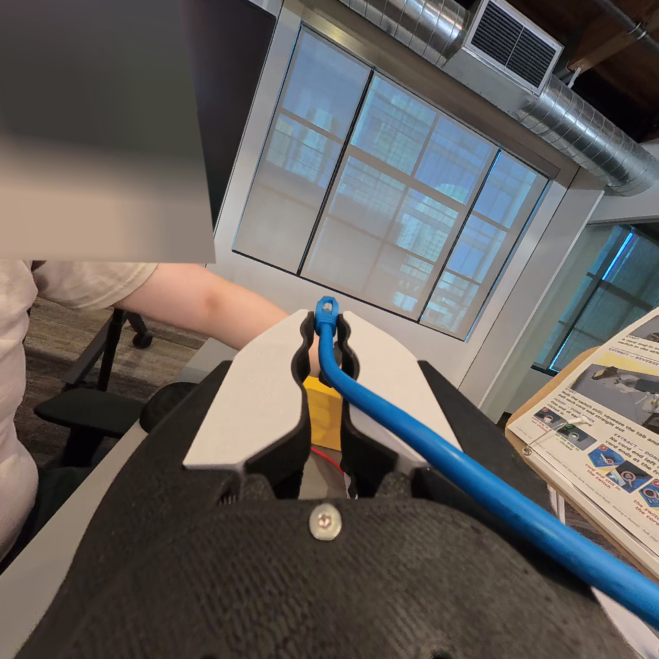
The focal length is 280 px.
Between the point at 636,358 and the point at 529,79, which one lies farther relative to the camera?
the point at 529,79

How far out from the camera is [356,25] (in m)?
2.349

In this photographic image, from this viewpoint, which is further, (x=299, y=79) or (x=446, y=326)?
(x=446, y=326)

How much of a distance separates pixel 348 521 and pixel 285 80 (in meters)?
3.362

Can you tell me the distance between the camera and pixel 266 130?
99.37 inches

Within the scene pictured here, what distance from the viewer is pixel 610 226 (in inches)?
113.82

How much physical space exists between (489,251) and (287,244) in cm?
236.3

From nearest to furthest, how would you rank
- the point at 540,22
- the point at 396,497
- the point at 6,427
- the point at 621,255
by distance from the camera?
the point at 396,497, the point at 6,427, the point at 540,22, the point at 621,255

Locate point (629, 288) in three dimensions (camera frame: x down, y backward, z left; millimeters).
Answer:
(-546, -3714, -4028)

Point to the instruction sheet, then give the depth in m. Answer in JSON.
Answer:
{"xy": [606, 446], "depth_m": 0.364}

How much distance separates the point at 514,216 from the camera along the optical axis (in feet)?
10.496

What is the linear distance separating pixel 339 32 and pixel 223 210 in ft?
5.975

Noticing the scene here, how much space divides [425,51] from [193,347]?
111.05 inches

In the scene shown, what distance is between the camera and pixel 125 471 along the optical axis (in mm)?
62

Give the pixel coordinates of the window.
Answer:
(374,196)

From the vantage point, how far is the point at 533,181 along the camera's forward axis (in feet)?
10.193

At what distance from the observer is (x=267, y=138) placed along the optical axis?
259.6 centimetres

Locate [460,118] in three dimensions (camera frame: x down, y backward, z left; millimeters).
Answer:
(-2117, -2775, -1311)

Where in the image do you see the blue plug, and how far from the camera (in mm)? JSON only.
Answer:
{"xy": [326, 312], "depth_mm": 137}

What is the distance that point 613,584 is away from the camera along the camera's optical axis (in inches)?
1.66
